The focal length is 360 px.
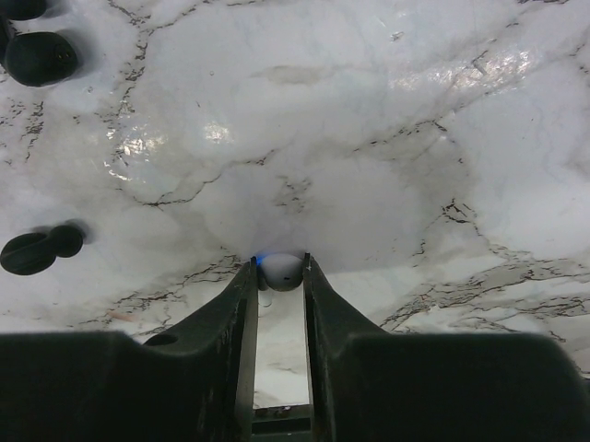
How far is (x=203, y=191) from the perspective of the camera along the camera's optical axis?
131 mm

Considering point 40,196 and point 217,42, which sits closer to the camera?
point 217,42

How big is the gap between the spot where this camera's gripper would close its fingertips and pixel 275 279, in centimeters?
0.5

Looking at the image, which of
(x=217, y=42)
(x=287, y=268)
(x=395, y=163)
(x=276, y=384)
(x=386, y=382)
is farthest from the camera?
(x=276, y=384)

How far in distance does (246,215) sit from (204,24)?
0.212ft

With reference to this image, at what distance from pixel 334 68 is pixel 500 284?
0.116m

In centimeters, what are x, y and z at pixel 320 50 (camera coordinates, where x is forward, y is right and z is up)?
(10.3, 0.7, 5.0)

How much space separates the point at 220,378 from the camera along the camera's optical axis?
0.078m

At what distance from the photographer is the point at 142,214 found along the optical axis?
13.7 cm

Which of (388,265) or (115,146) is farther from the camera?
(388,265)

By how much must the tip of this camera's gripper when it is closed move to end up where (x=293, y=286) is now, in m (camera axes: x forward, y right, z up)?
(0.004, 0.004, -0.007)

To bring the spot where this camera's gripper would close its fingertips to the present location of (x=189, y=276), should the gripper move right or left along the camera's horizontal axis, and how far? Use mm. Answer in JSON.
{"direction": "left", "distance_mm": 40}

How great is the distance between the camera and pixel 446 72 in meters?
0.106

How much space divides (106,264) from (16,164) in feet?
0.164

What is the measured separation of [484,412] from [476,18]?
10.5 centimetres

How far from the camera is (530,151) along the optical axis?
12.0 cm

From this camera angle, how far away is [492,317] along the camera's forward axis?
0.547 ft

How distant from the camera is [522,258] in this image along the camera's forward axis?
0.146m

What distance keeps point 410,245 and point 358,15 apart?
85 millimetres

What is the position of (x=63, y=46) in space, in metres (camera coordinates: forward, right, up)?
(0.097, -0.064, 0.048)

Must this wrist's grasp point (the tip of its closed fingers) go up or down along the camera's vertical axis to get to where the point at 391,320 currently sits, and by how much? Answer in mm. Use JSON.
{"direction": "down", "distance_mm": 26}

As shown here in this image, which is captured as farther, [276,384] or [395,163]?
[276,384]

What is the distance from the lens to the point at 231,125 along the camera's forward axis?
0.117m

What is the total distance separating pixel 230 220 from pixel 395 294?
0.079 meters

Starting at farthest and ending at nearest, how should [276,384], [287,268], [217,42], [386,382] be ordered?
1. [276,384]
2. [287,268]
3. [217,42]
4. [386,382]

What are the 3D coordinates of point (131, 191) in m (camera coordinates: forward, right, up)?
(0.131, -0.060, 0.012)

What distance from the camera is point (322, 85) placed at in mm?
109
